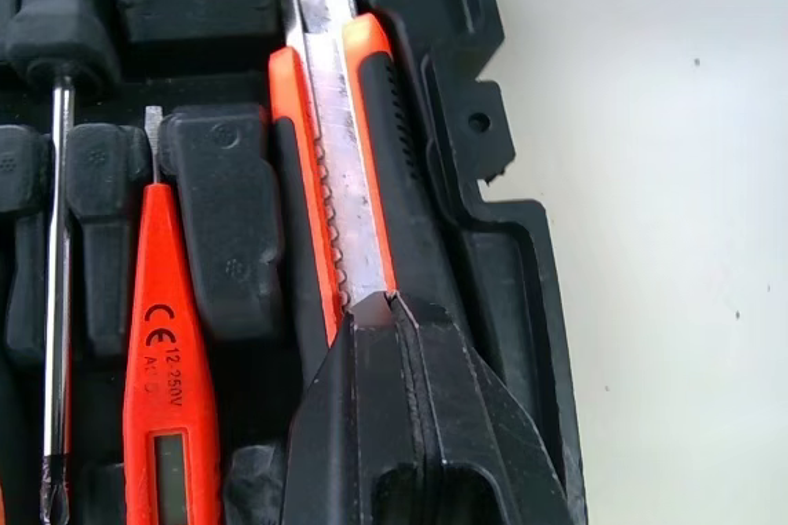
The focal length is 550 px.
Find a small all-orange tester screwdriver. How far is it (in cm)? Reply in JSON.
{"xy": [167, 405], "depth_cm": 10.2}
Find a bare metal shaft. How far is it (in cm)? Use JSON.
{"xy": [57, 350], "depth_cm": 10.4}
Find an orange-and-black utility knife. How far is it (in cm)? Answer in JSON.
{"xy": [340, 183], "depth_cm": 11.8}
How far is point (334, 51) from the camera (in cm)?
12.4
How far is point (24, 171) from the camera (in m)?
0.110
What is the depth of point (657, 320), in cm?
13.5
